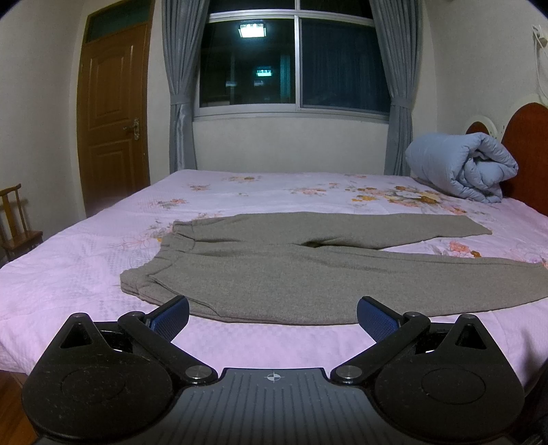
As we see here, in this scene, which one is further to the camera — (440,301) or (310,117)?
(310,117)

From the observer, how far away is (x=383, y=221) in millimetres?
622

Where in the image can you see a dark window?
(291, 61)

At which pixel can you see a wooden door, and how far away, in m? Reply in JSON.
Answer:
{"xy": [113, 113], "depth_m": 1.676}

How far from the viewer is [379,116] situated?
1774mm

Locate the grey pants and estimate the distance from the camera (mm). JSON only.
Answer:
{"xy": [274, 274], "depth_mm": 381}

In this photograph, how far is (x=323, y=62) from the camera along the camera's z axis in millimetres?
1654

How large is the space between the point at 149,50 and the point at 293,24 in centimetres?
119.3

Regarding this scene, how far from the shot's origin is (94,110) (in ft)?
5.39

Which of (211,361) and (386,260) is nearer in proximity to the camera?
(211,361)

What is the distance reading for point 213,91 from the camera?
1.75 meters

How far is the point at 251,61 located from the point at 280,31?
359mm

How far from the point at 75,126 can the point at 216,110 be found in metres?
1.42

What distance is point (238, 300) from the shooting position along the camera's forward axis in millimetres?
316

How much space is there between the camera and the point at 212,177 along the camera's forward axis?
1327 mm

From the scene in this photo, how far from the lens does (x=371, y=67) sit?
1642 millimetres

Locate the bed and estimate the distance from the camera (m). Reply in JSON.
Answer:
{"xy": [69, 274], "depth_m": 0.355}

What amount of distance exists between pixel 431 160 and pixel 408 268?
97.6cm

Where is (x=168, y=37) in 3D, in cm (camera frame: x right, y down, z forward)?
(-80.8, -151.9, 136.3)

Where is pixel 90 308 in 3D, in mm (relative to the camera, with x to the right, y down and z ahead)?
(-261, 100, 283)

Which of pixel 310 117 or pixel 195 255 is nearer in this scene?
pixel 195 255
